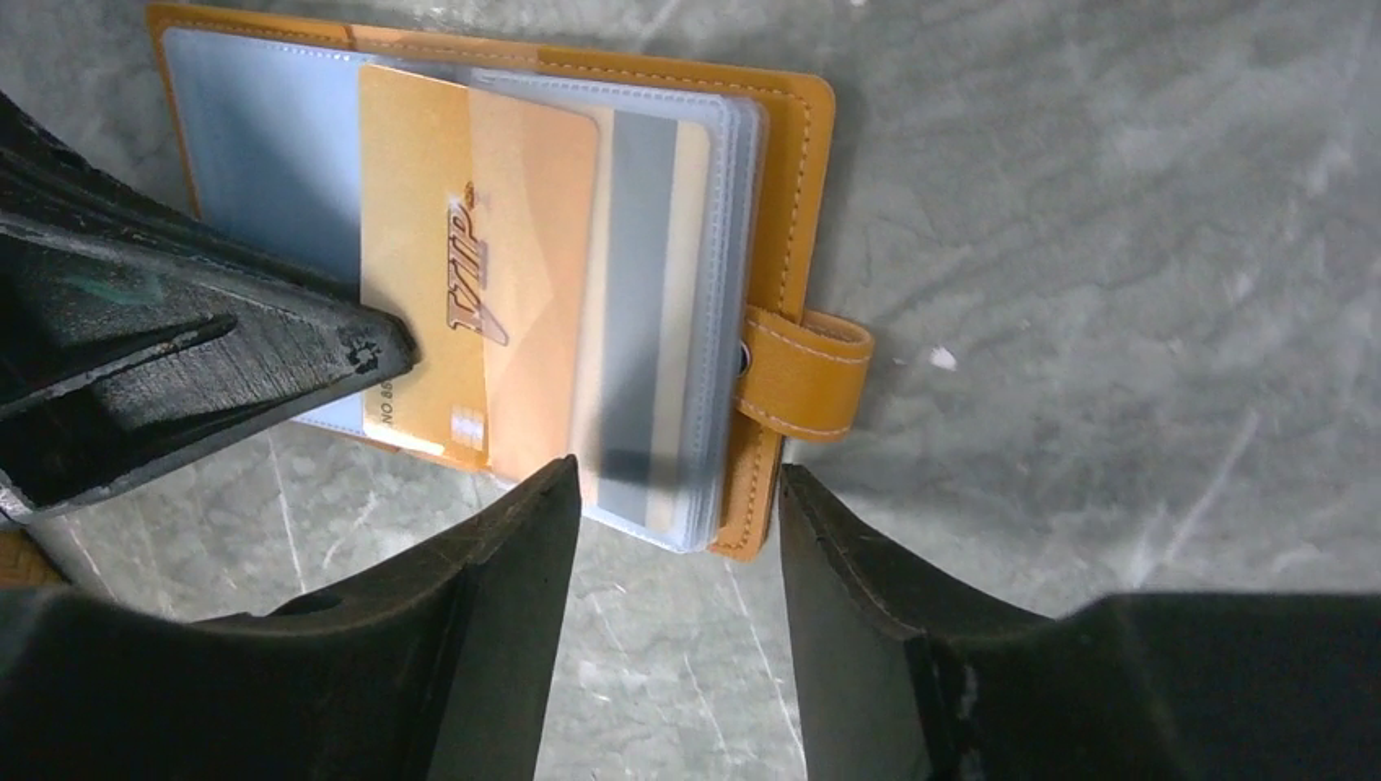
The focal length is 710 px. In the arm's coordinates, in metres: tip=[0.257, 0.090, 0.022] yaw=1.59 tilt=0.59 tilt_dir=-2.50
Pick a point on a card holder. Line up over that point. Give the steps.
Card holder: pixel (793, 394)
Going straight down, the gripper lands at: (676, 475)
Offset right in the picture ≈ 0.024 m
Offset up in the picture ≈ 0.023 m
Picture right, in the arm's axes = (cos(yaw), sin(yaw)) = (cos(1.59), sin(1.59)) = (-0.019, 1.000)
Picture up, in the arm's axes = (-sin(yaw), cos(yaw)) = (-1.000, -0.019)
Move = offset right · picture right + offset up · picture up = 0.024 · (-0.019, 1.000) + 0.023 · (-1.000, -0.019) = (-0.023, 0.024) m
New position = tip + move = (0.257, 0.090) + (-0.023, 0.024) = (0.234, 0.114) m
Length of the move = √((-0.023)² + 0.024²) = 0.033 m
Lined up already (within 0.02 m)? 0.033 ≥ 0.02, so no
